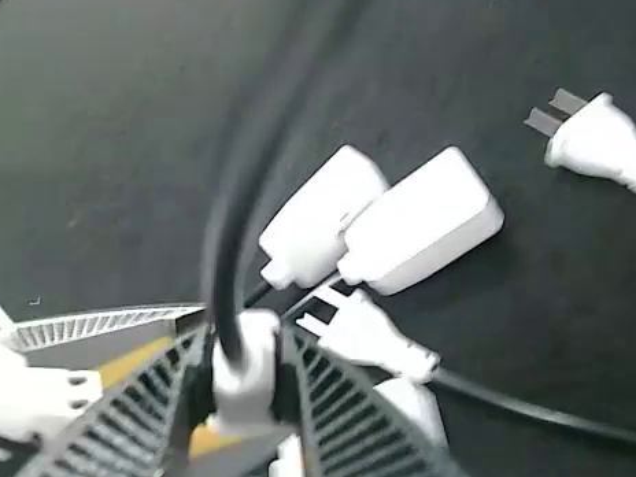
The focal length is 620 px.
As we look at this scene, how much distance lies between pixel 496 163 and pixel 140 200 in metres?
0.174

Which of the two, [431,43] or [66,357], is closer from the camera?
[66,357]

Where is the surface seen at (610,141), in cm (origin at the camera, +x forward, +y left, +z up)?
(20.8, -9.4, 3.1)

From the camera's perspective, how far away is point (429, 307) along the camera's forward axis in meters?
0.214

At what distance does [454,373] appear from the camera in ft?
0.657

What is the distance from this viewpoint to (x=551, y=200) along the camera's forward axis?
8.33 inches

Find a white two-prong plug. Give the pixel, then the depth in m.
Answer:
[246,380], 0.118 m

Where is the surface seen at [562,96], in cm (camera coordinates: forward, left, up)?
(22.8, -8.6, 5.0)

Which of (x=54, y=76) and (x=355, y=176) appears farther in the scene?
(x=54, y=76)

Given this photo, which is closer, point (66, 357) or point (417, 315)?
point (66, 357)

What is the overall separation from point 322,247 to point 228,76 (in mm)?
135

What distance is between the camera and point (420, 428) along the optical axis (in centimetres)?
9.5

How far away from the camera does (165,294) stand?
27.2 cm

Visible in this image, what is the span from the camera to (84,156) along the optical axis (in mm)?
352

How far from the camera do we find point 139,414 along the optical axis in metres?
0.096

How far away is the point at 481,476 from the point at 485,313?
50 millimetres

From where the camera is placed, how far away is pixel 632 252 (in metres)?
0.193

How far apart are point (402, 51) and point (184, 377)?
0.206 metres
